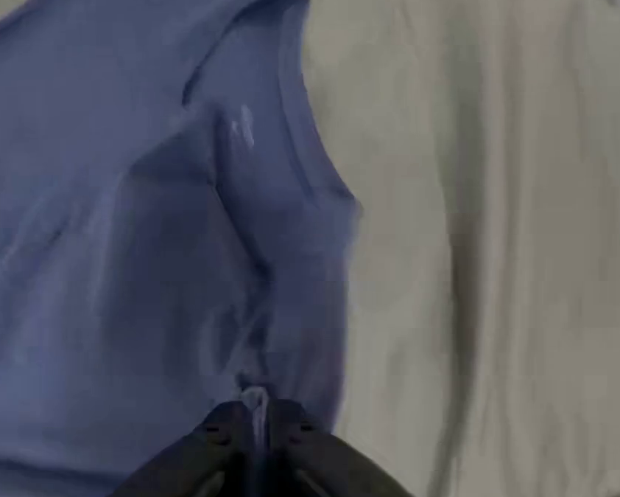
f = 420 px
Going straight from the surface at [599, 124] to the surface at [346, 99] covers 5.6 in.
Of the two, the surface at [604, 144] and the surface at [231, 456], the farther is the surface at [604, 144].
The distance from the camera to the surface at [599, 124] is 7.4 in.
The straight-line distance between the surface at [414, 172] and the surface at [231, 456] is 6.2 in.
